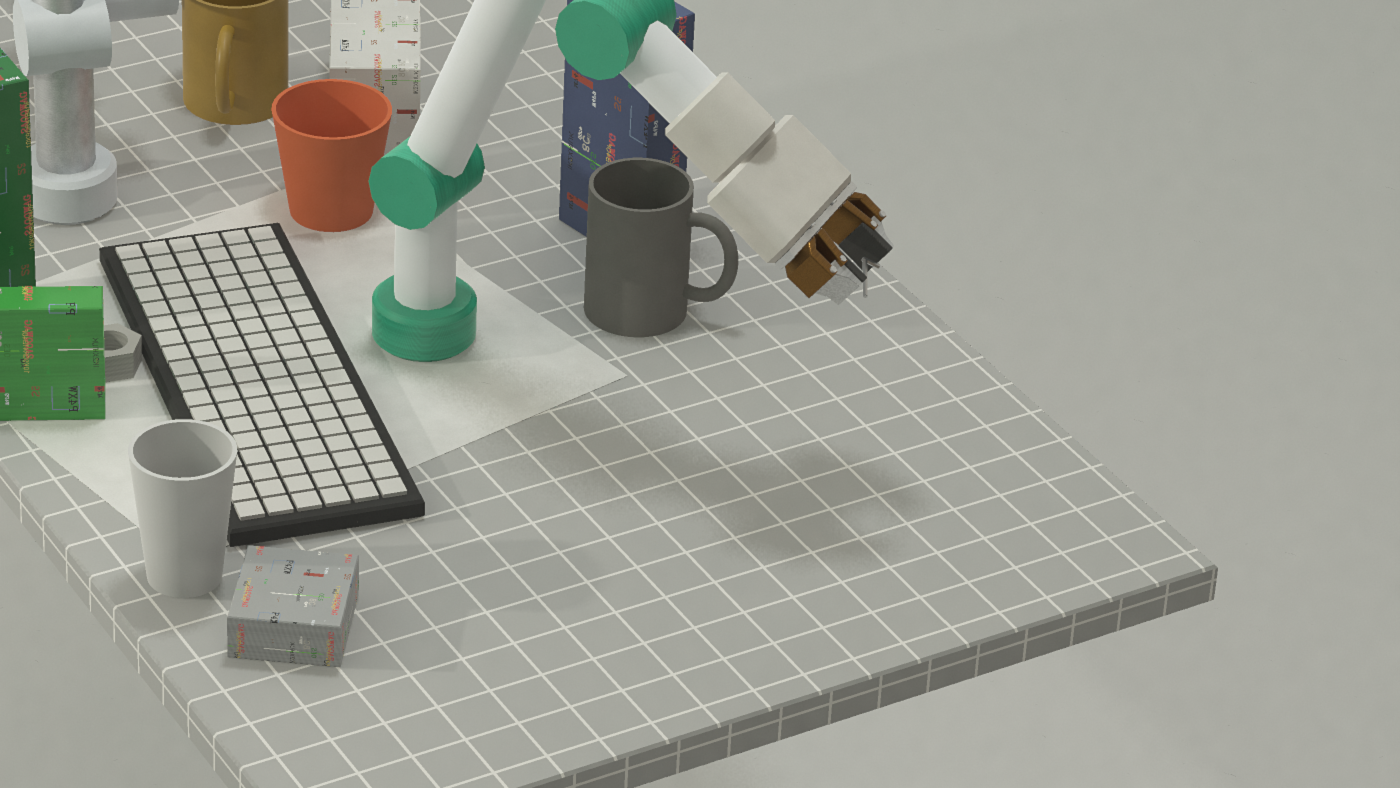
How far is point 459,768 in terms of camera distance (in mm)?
2825

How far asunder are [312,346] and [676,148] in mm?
299

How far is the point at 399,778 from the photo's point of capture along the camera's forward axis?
9.231 feet

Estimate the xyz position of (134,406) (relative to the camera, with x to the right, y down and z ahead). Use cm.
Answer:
(-37.8, 0.8, 313.2)

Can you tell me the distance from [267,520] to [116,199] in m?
0.425

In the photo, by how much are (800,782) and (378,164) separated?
100.0 cm

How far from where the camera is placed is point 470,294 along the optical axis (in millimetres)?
3203

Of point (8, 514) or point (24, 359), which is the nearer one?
point (24, 359)

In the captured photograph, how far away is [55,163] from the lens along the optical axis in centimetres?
330.5

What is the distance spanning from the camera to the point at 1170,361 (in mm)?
4525

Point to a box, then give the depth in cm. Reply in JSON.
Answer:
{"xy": [293, 606], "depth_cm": 290.0}

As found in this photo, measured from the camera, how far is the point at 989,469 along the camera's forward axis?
122.81 inches

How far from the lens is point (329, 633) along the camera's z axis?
2.888 meters

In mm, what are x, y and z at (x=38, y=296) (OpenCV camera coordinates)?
(-434, -64, 3076)

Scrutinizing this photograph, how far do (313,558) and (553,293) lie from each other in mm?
400

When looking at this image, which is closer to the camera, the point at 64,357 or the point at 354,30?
the point at 64,357

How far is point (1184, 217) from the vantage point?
4.751m

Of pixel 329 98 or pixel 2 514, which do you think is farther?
pixel 2 514
